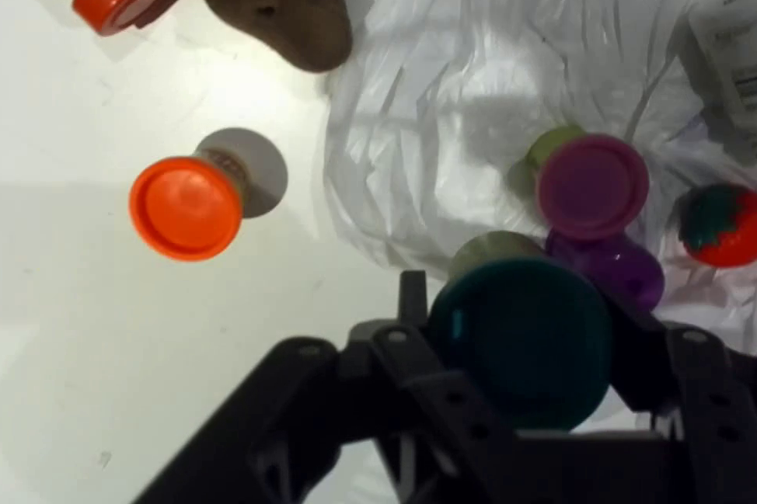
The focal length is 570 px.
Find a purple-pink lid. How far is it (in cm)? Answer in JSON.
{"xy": [591, 190], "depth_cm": 26.3}
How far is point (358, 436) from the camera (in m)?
0.119
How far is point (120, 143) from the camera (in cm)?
30.7
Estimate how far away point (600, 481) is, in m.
0.086
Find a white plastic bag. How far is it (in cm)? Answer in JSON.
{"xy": [522, 39], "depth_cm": 28.5}
